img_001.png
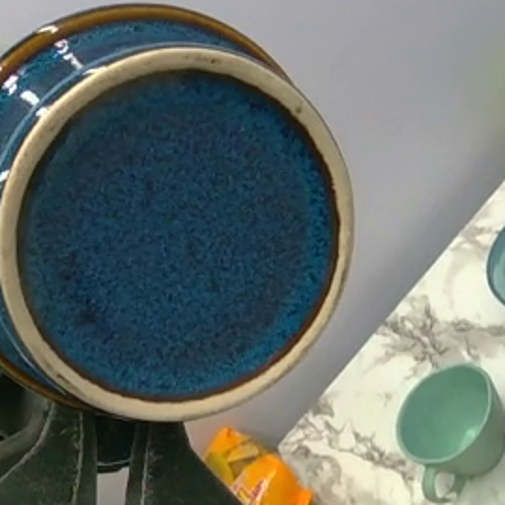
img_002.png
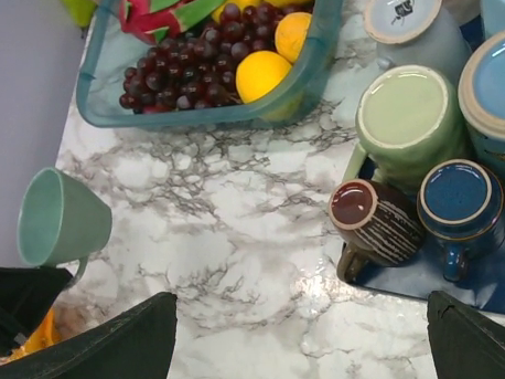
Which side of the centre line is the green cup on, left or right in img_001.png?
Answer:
right
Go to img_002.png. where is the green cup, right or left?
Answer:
left
